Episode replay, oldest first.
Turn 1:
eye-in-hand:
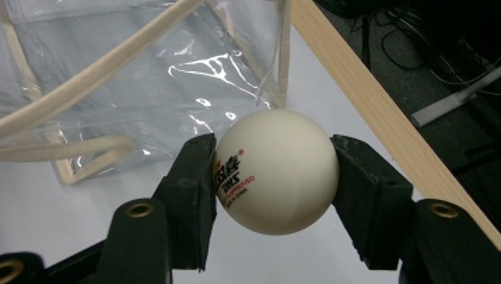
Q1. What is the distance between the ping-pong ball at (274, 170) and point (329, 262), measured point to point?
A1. 26.2 cm

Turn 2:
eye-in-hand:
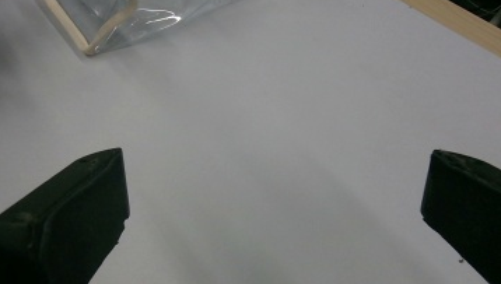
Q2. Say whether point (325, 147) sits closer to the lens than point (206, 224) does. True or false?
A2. false

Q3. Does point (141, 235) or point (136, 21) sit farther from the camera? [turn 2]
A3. point (136, 21)

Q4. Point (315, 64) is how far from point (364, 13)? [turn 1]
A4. 137.1 cm

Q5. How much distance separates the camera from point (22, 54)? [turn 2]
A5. 28.2 cm

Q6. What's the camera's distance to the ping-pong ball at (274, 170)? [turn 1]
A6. 8.1 cm

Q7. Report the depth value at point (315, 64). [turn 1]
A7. 43.1 cm

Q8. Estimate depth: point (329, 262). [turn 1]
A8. 30.6 cm

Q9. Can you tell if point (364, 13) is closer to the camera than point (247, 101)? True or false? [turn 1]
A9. false

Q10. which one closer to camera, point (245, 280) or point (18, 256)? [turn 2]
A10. point (18, 256)

